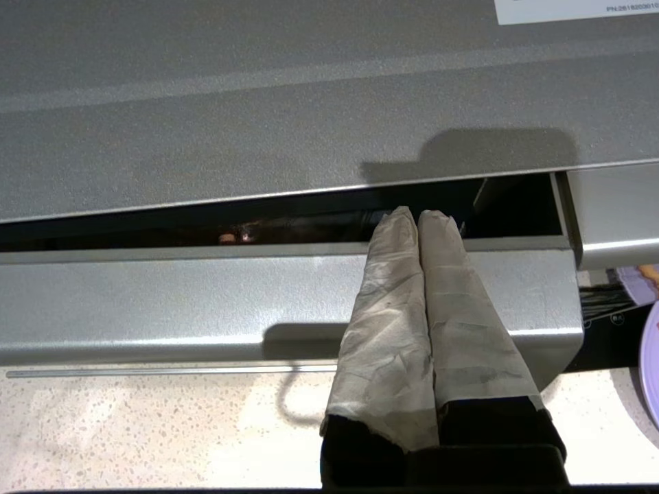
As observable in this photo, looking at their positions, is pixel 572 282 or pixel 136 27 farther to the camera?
pixel 136 27

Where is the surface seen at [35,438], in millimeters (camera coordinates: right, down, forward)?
(-261, 172, 425)

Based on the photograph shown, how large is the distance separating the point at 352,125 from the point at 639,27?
126mm

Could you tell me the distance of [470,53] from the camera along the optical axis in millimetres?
178

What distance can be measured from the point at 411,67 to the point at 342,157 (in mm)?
49

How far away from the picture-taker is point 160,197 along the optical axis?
170mm

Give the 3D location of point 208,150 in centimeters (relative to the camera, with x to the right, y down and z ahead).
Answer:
(-4.5, -3.6, 17.4)

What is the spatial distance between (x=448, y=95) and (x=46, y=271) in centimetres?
16.0

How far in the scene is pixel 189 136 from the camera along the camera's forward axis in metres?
0.177

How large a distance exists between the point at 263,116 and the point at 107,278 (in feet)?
0.266

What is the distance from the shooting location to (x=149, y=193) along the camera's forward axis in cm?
17.1

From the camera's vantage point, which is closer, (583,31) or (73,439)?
(583,31)

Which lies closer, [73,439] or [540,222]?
[540,222]

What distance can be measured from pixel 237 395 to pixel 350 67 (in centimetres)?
32.4

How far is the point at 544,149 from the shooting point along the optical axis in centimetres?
16.0

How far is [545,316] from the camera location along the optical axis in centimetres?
14.3

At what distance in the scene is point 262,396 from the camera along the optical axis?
1.348ft

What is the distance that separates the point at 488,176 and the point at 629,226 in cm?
5.2

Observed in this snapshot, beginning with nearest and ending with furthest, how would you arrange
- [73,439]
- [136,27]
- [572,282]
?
[572,282], [136,27], [73,439]

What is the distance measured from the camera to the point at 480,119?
167 millimetres

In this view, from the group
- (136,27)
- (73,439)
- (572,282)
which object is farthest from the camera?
(73,439)

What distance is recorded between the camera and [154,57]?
19.3 cm

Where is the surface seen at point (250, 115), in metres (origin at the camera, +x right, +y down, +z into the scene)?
(-0.030, -0.051, 0.178)
